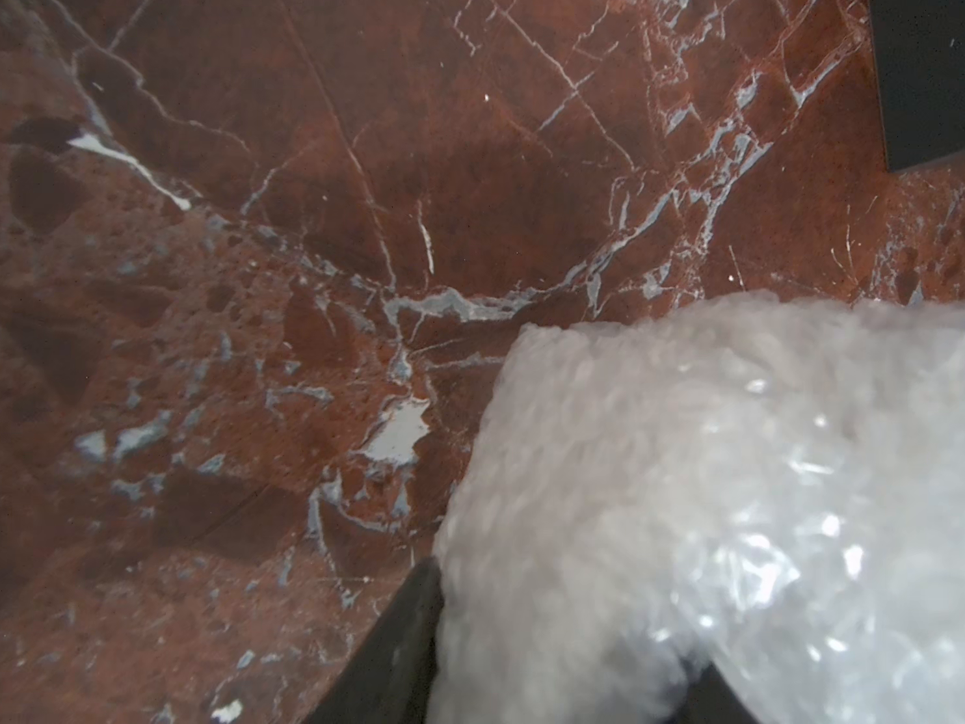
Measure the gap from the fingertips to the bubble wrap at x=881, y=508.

Roughly 66mm

